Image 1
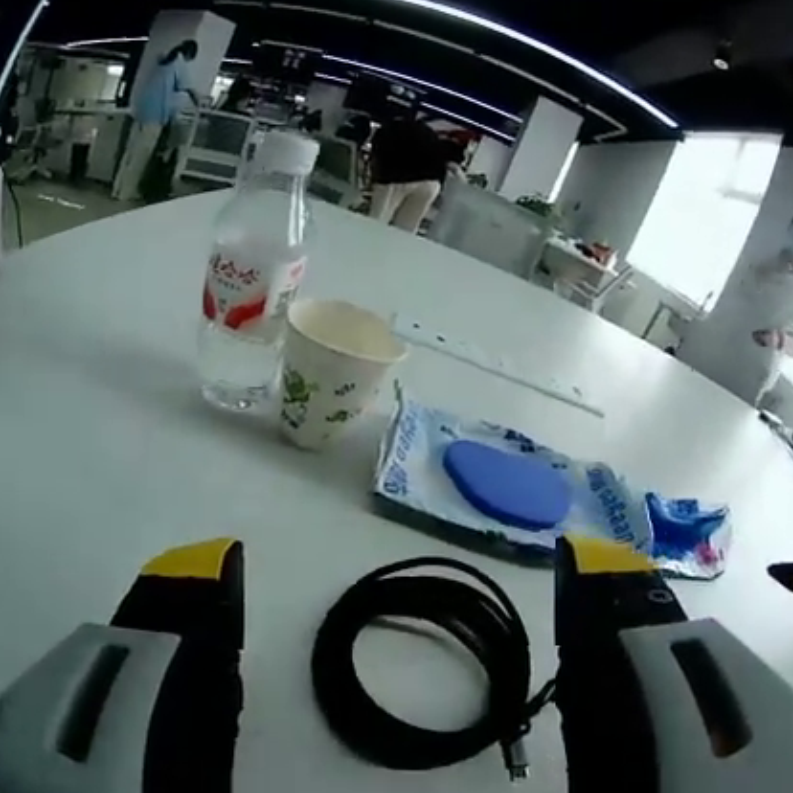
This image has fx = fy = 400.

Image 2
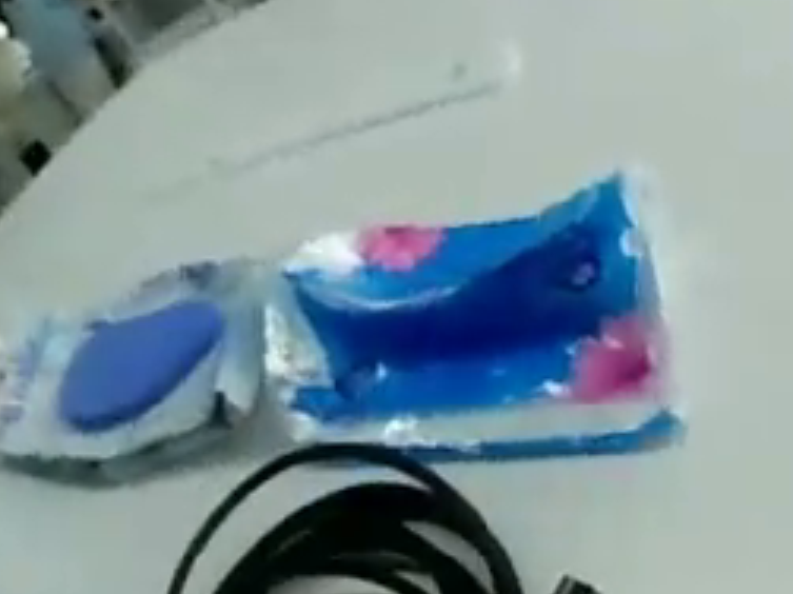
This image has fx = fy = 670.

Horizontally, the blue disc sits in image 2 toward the left.
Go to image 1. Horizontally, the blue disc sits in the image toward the right.
